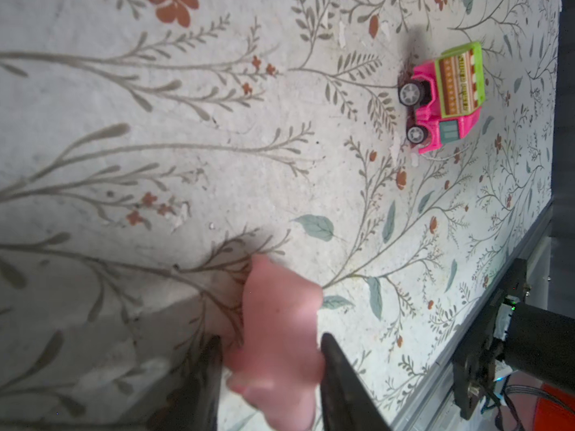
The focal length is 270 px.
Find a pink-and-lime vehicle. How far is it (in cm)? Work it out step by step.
Pixel: (444, 95)
Endpoints: (435, 59), (458, 139)
Span in pixels = sqrt((458 - 435)^2 + (139 - 59)^2) = 83 px
True span ≈ 4.2 cm
Distance from the camera = focal length * true span / span in pixels = 270 * 4.2 / 83 = 13.7 cm
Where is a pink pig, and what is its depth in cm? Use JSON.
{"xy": [284, 355], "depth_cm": 8.0}
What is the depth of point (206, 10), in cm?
8.7
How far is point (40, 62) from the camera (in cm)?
6.4
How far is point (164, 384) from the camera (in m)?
0.09
